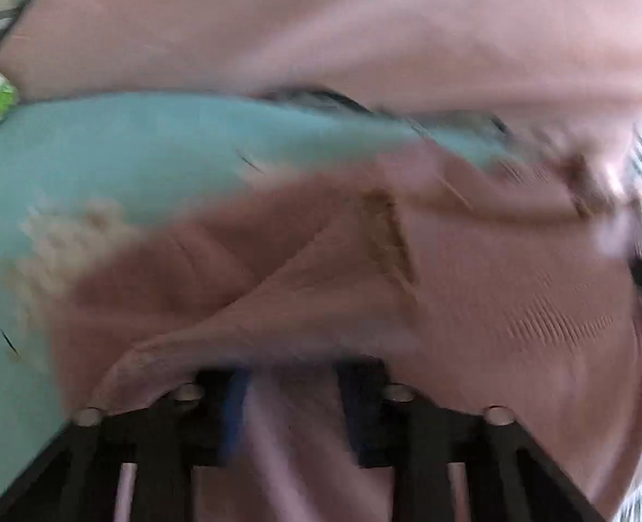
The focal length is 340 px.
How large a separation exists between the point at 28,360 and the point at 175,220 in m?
0.091

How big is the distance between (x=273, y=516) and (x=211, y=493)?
2.0 centimetres

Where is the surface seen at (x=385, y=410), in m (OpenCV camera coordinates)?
(0.016, 0.036, 0.075)

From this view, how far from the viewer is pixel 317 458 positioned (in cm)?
9.3

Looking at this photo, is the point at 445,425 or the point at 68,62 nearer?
the point at 445,425

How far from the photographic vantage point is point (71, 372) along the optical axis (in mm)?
94

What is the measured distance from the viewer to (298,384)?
0.341 feet

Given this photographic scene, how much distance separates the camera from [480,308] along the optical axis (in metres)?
0.127

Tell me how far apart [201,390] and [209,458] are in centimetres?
1.9

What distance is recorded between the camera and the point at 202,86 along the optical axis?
7.17 inches

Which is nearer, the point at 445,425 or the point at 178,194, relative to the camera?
the point at 445,425

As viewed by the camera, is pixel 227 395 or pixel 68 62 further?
pixel 68 62

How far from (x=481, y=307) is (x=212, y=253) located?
0.112 metres

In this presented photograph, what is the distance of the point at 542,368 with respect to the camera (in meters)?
0.116

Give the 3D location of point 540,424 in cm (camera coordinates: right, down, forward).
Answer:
(9.0, 6.7, 10.3)

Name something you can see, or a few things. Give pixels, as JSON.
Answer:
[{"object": "pink knit garment", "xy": [352, 38]}]

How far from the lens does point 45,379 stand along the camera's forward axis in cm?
9.0

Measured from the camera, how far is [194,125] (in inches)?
6.63
